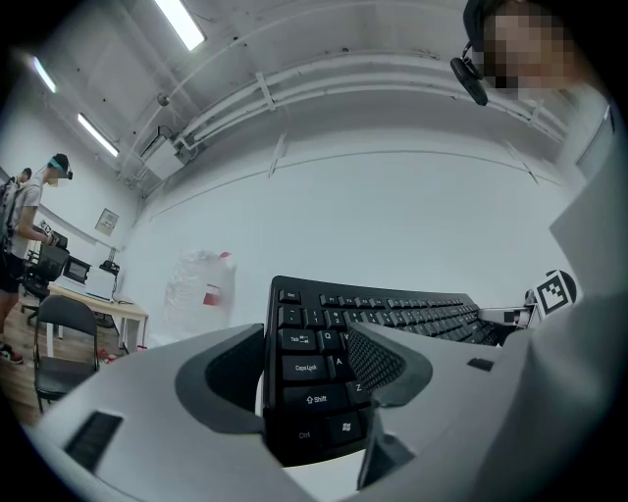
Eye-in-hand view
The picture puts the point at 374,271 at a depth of 0.62 m.
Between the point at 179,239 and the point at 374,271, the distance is 1.71 m.
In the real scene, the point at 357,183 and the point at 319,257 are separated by 0.52 m, point to point.
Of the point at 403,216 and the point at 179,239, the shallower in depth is the point at 403,216.
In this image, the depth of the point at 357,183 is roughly 0.84 m.
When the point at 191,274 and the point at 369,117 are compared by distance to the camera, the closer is the point at 191,274.
